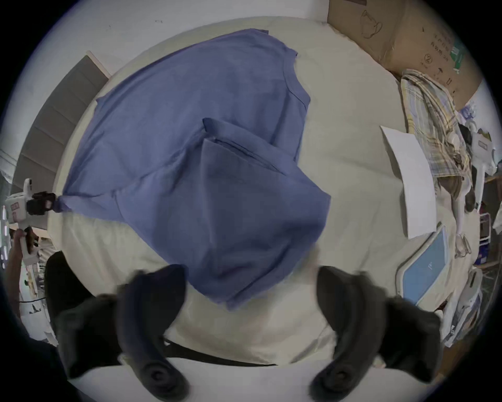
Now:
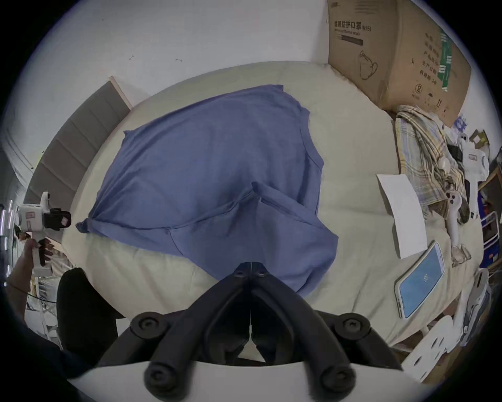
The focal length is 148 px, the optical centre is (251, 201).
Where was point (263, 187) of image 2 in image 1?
[220, 124]
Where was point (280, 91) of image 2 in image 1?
[263, 34]
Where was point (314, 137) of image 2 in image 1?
[300, 76]
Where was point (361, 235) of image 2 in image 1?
[361, 199]
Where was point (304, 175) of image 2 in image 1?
[282, 113]
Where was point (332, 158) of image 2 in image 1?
[323, 98]
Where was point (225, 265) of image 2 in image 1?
[167, 233]
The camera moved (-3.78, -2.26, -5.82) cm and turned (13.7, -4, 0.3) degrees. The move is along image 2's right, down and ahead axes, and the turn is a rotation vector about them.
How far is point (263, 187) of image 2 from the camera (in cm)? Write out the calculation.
Same point in image 1: (220, 124)
Lens distortion: too large to triangulate
Depth by eye ≈ 21.3 cm
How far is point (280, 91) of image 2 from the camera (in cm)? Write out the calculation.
Same point in image 1: (263, 34)
Lens distortion: too large to triangulate
Depth by eye ≈ 33.2 cm
